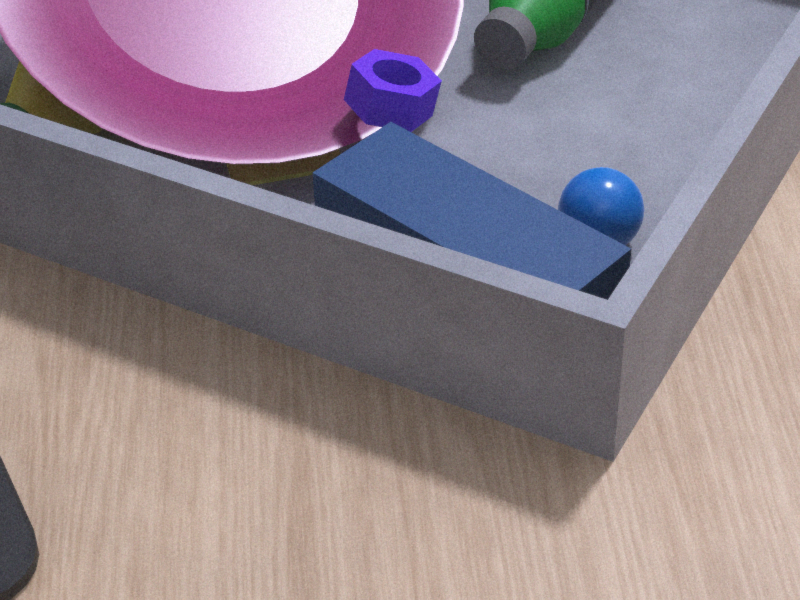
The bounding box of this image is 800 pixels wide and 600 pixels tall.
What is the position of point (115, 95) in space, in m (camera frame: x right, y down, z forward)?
(-0.137, -0.098, 0.850)

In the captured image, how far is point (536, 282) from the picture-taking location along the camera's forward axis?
70.4 cm

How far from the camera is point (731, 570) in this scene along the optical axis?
0.69m

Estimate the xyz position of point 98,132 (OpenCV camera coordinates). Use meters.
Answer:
(-0.155, -0.086, 0.909)

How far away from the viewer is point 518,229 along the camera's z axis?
77.2 centimetres

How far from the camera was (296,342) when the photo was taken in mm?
785

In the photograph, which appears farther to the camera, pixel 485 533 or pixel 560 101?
pixel 560 101

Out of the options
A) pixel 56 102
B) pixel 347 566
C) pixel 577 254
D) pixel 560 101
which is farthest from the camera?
pixel 560 101

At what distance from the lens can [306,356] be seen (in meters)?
0.78

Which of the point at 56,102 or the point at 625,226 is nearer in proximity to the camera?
the point at 625,226

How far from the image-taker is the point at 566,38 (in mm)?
942

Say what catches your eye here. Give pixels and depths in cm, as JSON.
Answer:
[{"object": "ball", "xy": [604, 203], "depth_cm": 80.1}]

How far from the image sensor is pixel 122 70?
34.05 inches

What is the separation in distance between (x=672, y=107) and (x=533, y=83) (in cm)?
7.4

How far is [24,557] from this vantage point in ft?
2.26

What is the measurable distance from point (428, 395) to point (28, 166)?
0.21m

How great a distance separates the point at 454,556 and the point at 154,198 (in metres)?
0.21

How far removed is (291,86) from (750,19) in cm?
26.8
